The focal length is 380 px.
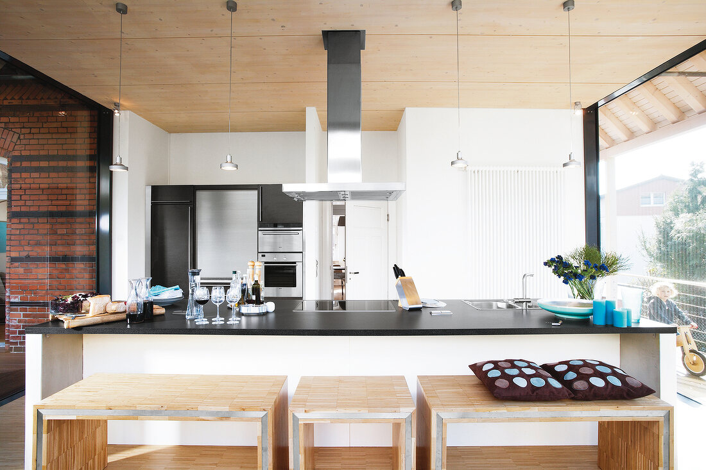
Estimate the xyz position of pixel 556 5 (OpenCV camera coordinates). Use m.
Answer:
(1.35, -1.53, 2.56)

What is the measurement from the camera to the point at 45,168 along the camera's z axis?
3.42 m

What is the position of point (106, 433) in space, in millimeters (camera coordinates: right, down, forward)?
(-1372, 1103, 2141)

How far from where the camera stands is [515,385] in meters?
1.73

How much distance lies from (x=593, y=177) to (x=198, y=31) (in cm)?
428

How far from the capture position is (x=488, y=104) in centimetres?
433

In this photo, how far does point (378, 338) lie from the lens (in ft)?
7.39

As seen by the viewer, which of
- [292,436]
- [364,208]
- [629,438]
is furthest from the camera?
[364,208]

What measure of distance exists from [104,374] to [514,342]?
2297 mm

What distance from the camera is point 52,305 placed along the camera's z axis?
7.14 feet

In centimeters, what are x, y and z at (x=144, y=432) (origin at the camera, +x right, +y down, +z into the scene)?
(-126, 120, 233)

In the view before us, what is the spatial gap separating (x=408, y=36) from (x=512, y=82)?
4.59 ft

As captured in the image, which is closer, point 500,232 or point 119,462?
point 119,462

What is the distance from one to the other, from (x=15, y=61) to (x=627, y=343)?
497 centimetres

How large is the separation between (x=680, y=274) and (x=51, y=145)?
5483 mm

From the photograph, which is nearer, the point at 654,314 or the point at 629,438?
the point at 629,438

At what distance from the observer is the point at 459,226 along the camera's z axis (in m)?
4.44

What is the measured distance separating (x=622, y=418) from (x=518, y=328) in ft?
1.80

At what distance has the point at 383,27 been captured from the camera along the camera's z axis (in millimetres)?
2789

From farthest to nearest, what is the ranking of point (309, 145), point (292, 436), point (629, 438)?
point (309, 145), point (629, 438), point (292, 436)

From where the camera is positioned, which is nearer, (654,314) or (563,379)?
(563,379)

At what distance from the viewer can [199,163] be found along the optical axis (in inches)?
211

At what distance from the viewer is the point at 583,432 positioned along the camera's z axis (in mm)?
2328
